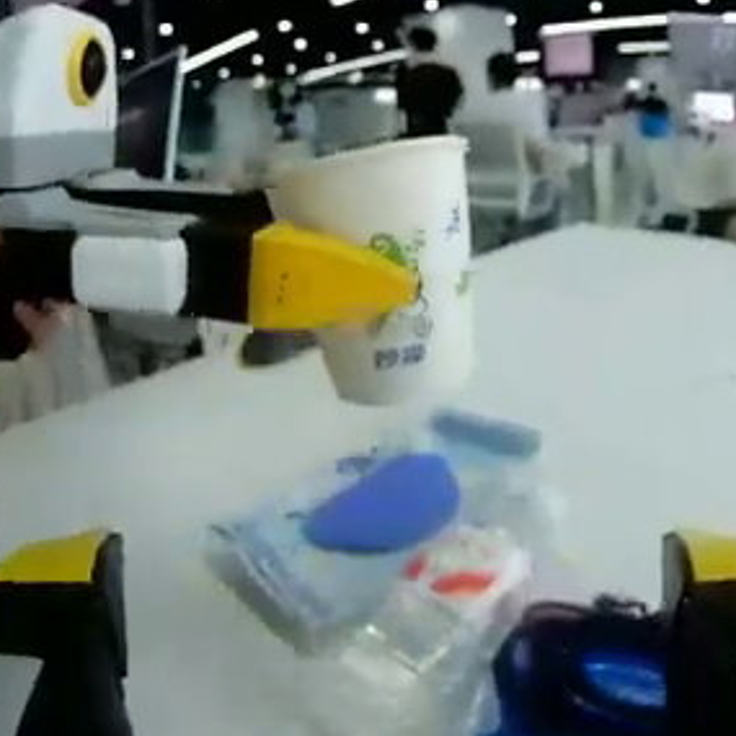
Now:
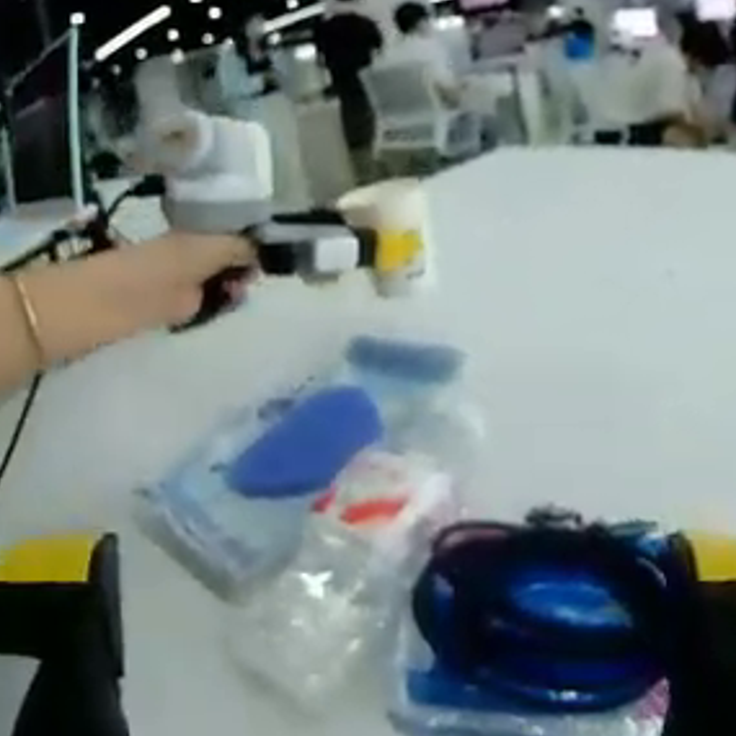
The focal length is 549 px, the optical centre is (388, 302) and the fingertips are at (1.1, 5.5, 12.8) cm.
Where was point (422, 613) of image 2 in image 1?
[502, 684]
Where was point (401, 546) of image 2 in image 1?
[485, 618]
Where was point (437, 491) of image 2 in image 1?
[520, 570]
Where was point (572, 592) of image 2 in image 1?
[632, 675]
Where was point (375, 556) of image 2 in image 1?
[461, 626]
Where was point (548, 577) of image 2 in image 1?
[610, 658]
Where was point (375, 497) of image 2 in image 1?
[466, 570]
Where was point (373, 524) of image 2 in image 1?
[462, 596]
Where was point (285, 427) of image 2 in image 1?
[364, 485]
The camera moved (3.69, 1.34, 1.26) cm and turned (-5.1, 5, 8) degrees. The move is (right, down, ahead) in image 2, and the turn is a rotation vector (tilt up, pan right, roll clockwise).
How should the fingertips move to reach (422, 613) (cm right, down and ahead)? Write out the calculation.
Same point in image 1: (502, 684)
Lens distortion: too large to triangulate
Depth by eye ≈ 18.6 cm
Right of the camera ≈ 1.3 cm
Down from the camera ≈ 11.9 cm
From the fingertips = (right, down, depth) - fingertips = (1.3, 11.9, 18.6) - (1.1, 5.5, 12.8) = (0.2, 6.4, 5.8) cm
Between the fingers? no
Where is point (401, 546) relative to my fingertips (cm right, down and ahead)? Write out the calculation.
Same point in image 1: (485, 618)
Lens distortion: too large to triangulate
Depth by eye ≈ 21.3 cm
Right of the camera ≈ 0.5 cm
Down from the camera ≈ 10.2 cm
From the fingertips = (right, down, depth) - fingertips = (0.5, 10.2, 21.3) - (1.1, 5.5, 12.8) = (-0.6, 4.7, 8.5) cm
Between the fingers? no
